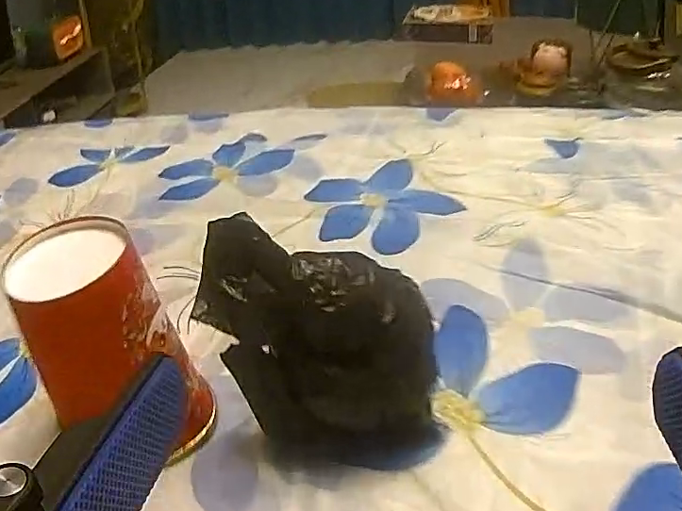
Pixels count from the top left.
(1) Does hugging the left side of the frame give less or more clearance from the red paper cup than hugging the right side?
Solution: less
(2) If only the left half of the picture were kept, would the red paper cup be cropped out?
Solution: no
